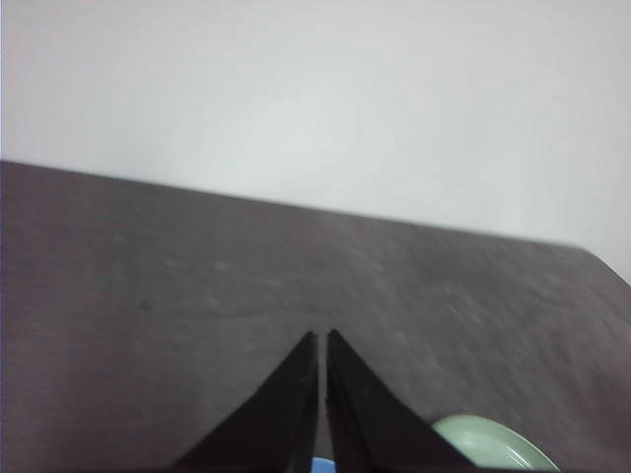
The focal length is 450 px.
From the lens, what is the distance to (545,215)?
40.08 inches

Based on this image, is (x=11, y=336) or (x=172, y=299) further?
(x=172, y=299)

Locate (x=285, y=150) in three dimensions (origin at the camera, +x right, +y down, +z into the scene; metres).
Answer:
(-0.063, -0.145, 0.747)

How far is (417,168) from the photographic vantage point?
843 mm

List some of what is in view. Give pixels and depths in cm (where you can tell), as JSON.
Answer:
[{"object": "desk", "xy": [149, 295], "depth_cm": 53.4}, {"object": "blue bowl", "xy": [321, 465]}, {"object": "green plate", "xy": [488, 444], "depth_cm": 51.0}]

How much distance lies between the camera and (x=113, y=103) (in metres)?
0.63

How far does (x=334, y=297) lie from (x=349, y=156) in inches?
10.58

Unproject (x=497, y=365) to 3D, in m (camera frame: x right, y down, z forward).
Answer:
(0.252, 0.185, 0.650)

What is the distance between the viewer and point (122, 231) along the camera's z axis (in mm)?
612

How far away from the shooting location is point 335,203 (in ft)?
2.78

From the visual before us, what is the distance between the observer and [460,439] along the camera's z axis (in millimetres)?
501

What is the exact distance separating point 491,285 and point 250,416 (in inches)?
32.37

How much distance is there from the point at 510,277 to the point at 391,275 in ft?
0.94

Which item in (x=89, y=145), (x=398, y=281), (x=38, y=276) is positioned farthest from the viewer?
(x=398, y=281)

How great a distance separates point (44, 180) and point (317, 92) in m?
0.42

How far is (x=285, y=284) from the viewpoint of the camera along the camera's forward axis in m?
0.64

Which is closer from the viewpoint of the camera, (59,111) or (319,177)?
(59,111)

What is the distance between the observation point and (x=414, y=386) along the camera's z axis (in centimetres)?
56.0
